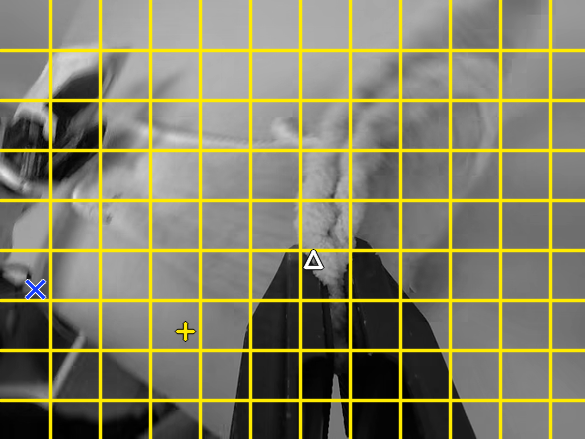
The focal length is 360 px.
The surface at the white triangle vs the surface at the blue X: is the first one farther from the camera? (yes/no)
no
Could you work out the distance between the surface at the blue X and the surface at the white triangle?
0.438 m
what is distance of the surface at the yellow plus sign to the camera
0.242 m
